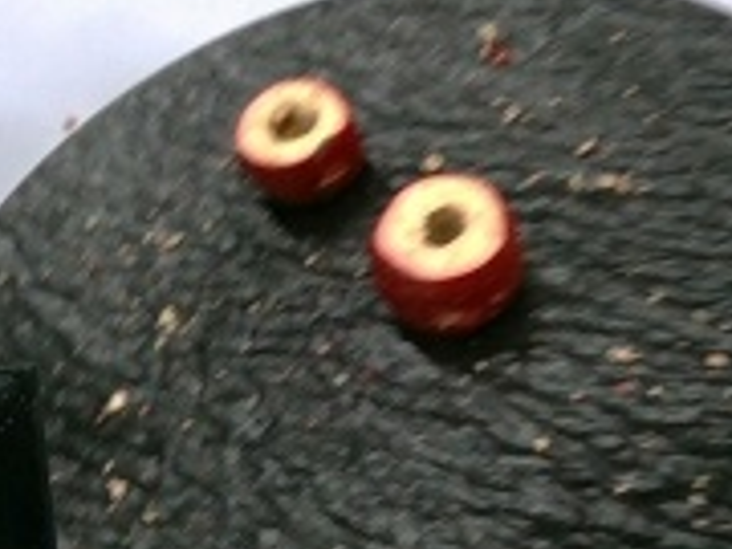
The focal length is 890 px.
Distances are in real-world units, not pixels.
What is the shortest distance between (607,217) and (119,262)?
0.115 metres

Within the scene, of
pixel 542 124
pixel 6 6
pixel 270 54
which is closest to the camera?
pixel 542 124

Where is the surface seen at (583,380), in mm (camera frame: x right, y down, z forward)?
(41, 20, 164)

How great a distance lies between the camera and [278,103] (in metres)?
0.212

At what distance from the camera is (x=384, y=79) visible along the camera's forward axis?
22.9 centimetres

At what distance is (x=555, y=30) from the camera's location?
0.217 m

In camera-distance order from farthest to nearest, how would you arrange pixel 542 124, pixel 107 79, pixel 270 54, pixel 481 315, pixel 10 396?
1. pixel 107 79
2. pixel 270 54
3. pixel 542 124
4. pixel 481 315
5. pixel 10 396

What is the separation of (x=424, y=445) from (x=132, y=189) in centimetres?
10.8

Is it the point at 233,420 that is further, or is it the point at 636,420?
the point at 233,420

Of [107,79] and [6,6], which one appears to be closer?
[107,79]

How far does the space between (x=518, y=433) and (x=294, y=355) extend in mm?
52

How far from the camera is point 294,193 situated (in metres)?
0.206

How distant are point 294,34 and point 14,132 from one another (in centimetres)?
10.8

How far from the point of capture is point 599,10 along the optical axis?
0.214 meters

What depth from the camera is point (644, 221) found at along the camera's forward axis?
18.2cm

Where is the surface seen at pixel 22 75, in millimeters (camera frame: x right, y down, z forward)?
(-119, -69, 312)

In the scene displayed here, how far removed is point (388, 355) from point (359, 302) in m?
0.016

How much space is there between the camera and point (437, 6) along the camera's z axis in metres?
0.233

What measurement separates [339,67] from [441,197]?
0.072 metres

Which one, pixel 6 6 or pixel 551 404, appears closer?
pixel 551 404

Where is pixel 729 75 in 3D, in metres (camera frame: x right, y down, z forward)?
(0.078, -0.043, 0.190)

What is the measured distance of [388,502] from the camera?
160 millimetres

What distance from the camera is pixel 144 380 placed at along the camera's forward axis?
19.4cm
